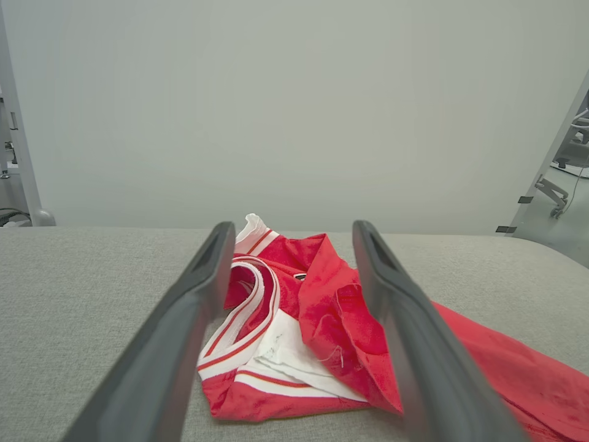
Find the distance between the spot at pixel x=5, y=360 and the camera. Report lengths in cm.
21.6
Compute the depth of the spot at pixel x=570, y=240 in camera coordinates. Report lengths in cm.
160.9
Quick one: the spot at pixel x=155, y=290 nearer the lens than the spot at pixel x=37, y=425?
no
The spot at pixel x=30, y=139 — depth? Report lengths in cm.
54.5
